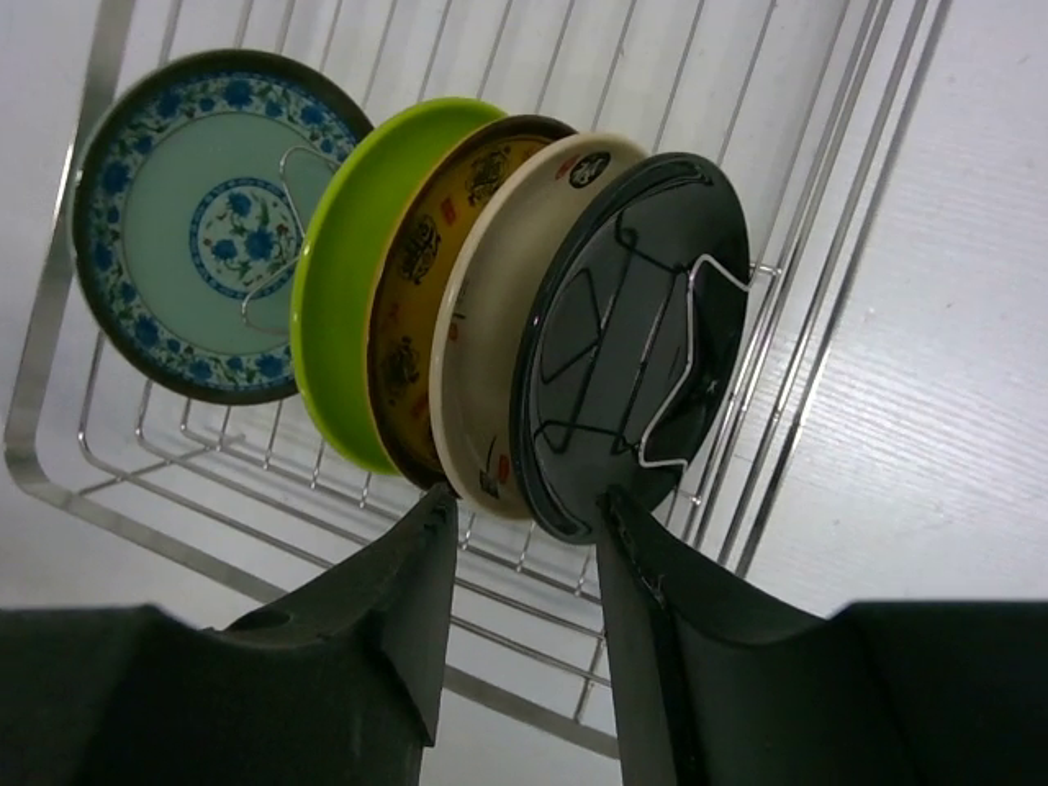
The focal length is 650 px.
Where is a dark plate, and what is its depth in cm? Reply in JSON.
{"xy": [601, 359], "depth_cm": 21.4}
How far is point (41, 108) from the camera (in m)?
0.40
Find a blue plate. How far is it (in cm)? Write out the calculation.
Position in the image: (184, 221)
Edge pixels: (157, 382), (253, 52)
Span in pixels = √((253 - 157)² + (382 - 52)²) = 344 px
Actual span ≈ 13.6 cm
Depth = focal length · actual span / span in pixels = 650 · 13.6 / 344 = 25.7 cm
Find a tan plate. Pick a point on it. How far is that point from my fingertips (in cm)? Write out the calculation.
Where the fingertips would meet: at (523, 498), depth ≈ 14.9 cm
Tan plate: at (438, 220), depth ≈ 20.6 cm
Forward = object depth - fingertip depth = 20.6 - 14.9 = 5.7 cm
Right of the fingertips ≈ -2.8 cm
Down from the fingertips ≈ -8.0 cm
Total distance = √(forward² + right² + down²) = √(5.7² + (-2.8)² + (-8.0)²) = 10.2 cm
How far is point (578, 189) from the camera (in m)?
0.21
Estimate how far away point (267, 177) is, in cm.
28.0
